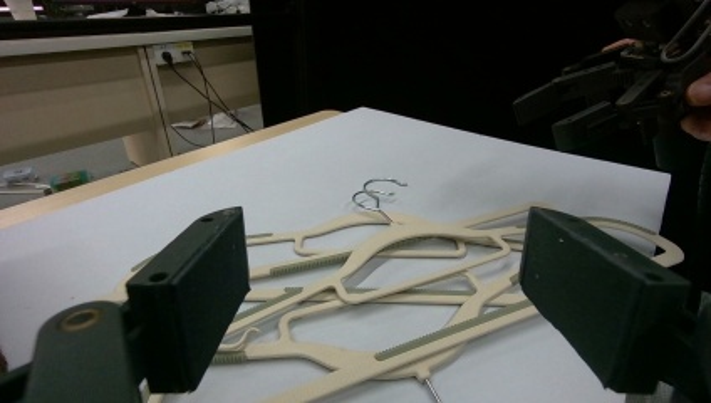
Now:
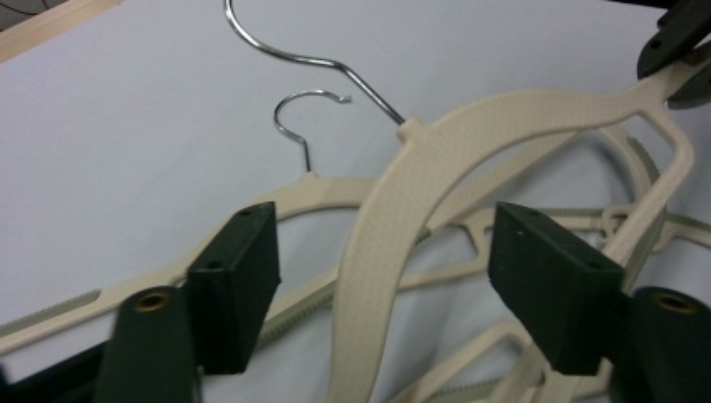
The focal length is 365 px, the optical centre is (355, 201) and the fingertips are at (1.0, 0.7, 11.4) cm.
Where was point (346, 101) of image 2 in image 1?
[404, 185]
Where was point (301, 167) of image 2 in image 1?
[374, 207]
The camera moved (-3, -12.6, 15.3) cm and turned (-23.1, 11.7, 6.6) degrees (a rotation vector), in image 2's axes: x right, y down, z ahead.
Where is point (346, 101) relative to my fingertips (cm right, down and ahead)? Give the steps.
Match in image 1: (404, 185)
Lens distortion: small
Corrected for the turn = (404, 185) rotated by (23.1, -11.7, -6.6) degrees = (318, 25)
Shift in y = 25 - 101 = -76 px
Pixels from centre = 25 - 201 = -176 px
Depth = (focal length * move down - pixels from centre * move ahead) / shift = (365 * (-12.6) - (-176) * 15.3) / (-76) = (-4599 - (-2692.8)) / (-76) = -1906.2 / (-76) = 25.1 cm
Right of the camera = (x - centre x) * depth / focal length = (346 - 355) * 25.1 / 365 = -0.6 cm
Down from the camera = (y - centre y) * depth / focal length = (101 - 201) * 25.1 / 365 = -6.9 cm
From the fingertips = (right, down, depth) - fingertips = (-0.6, -6.9, 25.1) - (1.0, 0.7, 11.4) = (-1.6, -7.6, 13.7) cm
Between the fingers? no
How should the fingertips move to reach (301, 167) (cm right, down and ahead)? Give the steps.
Match in image 1: (374, 207)
Lens distortion: small
Corrected for the turn = (374, 207) rotated by (23.1, -11.7, -6.6) degrees = (288, 53)
Shift in y = 53 - 167 = -114 px
Pixels from centre = 53 - 201 = -148 px
Depth = (focal length * move down - pixels from centre * move ahead) / shift = (365 * (-12.6) - (-148) * 15.3) / (-114) = (-4599 - (-2264.4)) / (-114) = -2334.6 / (-114) = 20.5 cm
Right of the camera = (x - centre x) * depth / focal length = (301 - 355) * 20.5 / 365 = -3.0 cm
Down from the camera = (y - centre y) * depth / focal length = (167 - 201) * 20.5 / 365 = -1.9 cm
From the fingertips = (right, down, depth) - fingertips = (-3.0, -1.9, 20.5) - (1.0, 0.7, 11.4) = (-4.0, -2.6, 9.1) cm
Between the fingers? no
